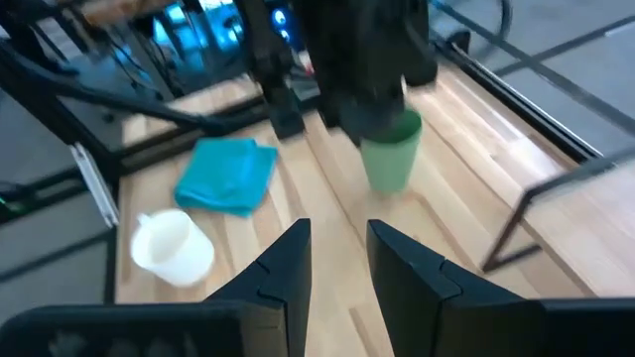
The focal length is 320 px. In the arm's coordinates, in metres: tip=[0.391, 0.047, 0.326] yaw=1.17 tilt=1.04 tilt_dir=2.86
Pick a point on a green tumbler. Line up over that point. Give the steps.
Green tumbler: at (391, 150)
Where the gripper would land: below the image
Offset right in the image ≈ 0.042 m
Offset up in the image ≈ 0.234 m
Image right, in the arm's axes = (cos(yaw), sin(yaw)) = (cos(1.17), sin(1.17)) = (0.390, 0.921)
Image up, in the arm's axes = (-sin(yaw), cos(yaw)) = (-0.921, 0.390)
Move = offset right × image right + offset up × image up = 0.042 × (0.390, 0.921) + 0.234 × (-0.921, 0.390) = (-0.199, 0.130) m
New position = tip + move = (0.391, 0.047) + (-0.199, 0.130) = (0.192, 0.177) m
Length of the move = √((-0.199)² + 0.130²) = 0.238 m
Lined up already (within 0.02 m)? 0.238 ≥ 0.02, so no
